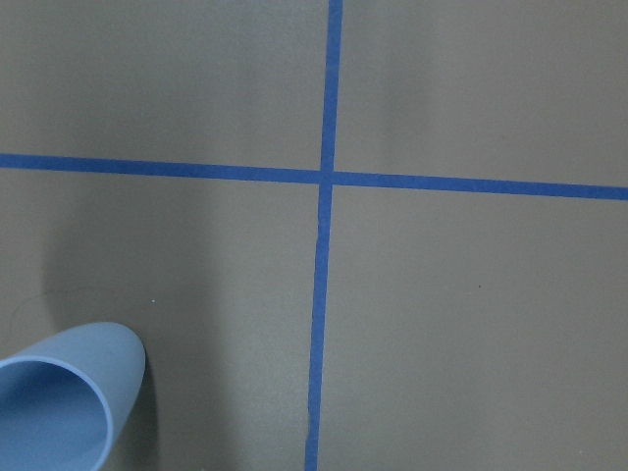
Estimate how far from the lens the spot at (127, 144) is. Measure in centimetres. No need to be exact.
32 cm
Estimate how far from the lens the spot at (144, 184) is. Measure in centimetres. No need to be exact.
33 cm
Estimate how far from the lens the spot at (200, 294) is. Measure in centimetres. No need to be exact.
34 cm
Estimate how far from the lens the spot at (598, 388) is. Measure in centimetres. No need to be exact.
37 cm
